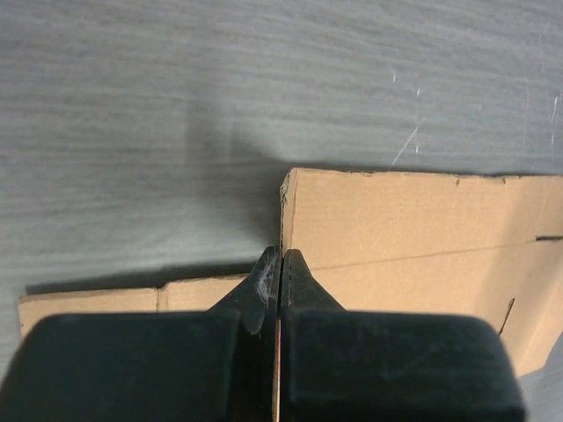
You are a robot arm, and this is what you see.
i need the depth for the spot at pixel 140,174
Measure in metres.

0.16 m, roughly.

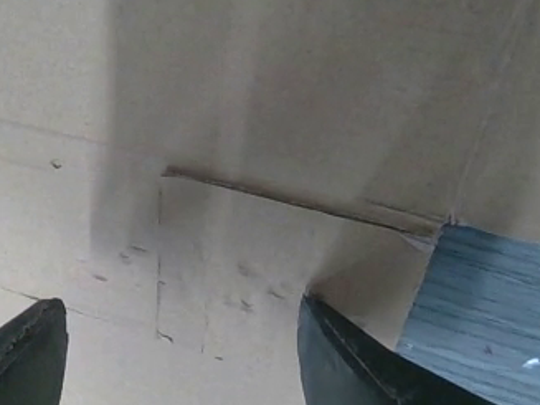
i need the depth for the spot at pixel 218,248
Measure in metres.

0.15 m, roughly.

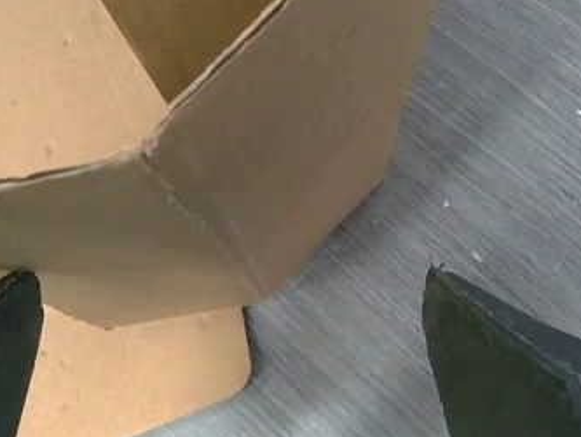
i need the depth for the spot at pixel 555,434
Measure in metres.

0.09 m, roughly.

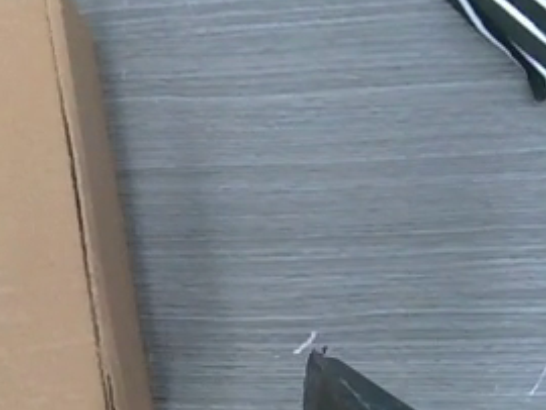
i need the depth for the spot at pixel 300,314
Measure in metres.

0.33 m, roughly.

